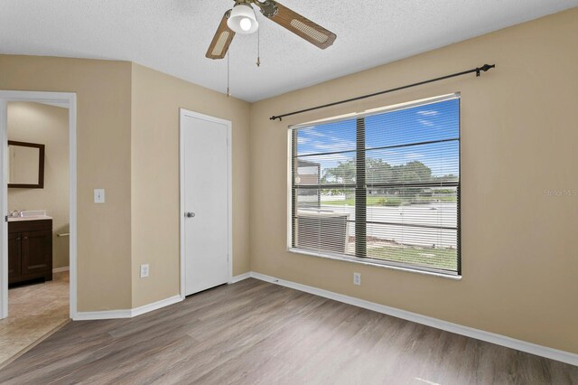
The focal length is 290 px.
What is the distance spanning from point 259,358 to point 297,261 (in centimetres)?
162

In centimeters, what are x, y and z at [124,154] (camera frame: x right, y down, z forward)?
(-166, -38, 292)

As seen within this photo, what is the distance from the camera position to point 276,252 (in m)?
3.97

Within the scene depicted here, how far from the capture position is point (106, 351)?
7.52 feet

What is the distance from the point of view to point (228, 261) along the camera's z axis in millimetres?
3943

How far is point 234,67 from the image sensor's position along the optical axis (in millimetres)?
3051

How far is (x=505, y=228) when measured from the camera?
2.34m

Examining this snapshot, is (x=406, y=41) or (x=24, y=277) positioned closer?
(x=406, y=41)

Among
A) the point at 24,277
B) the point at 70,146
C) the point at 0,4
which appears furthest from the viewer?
the point at 24,277

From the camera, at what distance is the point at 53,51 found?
2.68 meters

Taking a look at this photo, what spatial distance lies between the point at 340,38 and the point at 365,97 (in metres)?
0.76

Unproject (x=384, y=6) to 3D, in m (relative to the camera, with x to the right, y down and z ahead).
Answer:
(0.68, -1.33, 2.08)

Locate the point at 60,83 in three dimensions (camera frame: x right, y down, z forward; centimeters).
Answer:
(-221, -105, 281)

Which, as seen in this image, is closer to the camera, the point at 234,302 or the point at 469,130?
the point at 469,130

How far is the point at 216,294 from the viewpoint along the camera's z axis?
3.56 meters

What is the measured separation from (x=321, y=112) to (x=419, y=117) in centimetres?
115

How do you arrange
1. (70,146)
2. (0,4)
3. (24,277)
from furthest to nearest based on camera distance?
(24,277) → (70,146) → (0,4)

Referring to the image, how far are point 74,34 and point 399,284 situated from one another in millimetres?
3665

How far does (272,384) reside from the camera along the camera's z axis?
1.90 metres

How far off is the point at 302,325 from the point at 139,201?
205cm

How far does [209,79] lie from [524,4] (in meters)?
2.93

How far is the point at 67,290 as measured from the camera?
3.66m

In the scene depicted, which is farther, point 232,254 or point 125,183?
point 232,254
